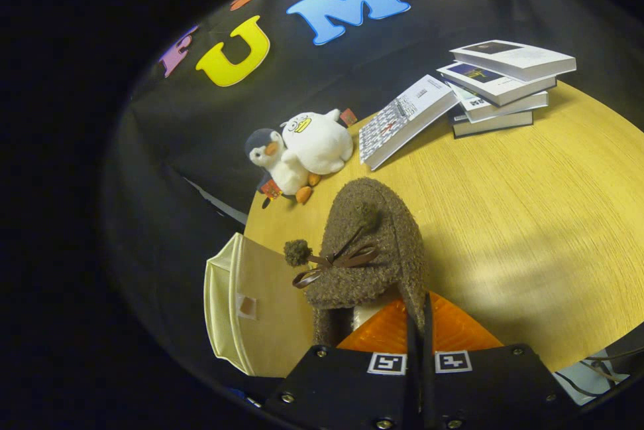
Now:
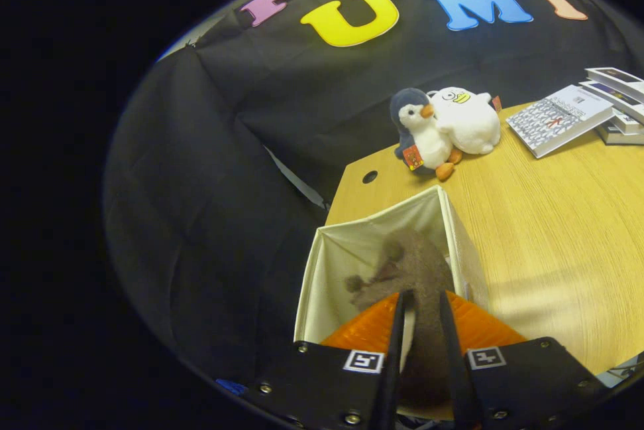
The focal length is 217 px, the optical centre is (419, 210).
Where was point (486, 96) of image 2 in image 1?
[334, 113]
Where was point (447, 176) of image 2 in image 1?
[306, 199]
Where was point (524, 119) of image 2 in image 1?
[370, 128]
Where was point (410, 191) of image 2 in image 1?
[285, 214]
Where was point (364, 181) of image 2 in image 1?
[263, 207]
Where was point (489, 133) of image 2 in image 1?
[332, 152]
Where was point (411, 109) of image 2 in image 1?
[256, 152]
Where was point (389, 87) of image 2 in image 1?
[270, 115]
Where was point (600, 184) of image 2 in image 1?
[429, 190]
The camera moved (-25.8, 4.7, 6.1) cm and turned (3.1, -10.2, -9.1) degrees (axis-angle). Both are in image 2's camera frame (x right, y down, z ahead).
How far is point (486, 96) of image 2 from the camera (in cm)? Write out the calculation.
Match in image 1: (334, 113)
Lens distortion: too large to triangulate
Estimated depth ≈ 46.3 cm
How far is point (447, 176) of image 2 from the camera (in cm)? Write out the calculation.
Match in image 1: (306, 199)
Lens distortion: too large to triangulate
Estimated depth ≈ 50.1 cm
